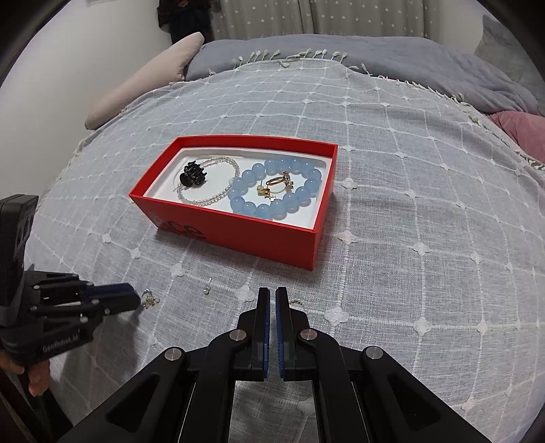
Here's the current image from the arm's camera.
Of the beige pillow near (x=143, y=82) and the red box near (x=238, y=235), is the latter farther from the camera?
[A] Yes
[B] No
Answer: B
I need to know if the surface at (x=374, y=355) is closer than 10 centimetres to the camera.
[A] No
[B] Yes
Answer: B
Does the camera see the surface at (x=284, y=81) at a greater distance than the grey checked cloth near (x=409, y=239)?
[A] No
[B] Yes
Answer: B
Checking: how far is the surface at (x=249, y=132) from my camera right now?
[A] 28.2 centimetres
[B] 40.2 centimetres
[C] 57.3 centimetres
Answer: A
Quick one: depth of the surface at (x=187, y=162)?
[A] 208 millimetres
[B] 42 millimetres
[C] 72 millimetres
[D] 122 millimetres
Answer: A
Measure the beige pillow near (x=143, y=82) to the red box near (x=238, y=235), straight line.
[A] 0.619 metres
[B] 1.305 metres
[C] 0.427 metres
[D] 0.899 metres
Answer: D
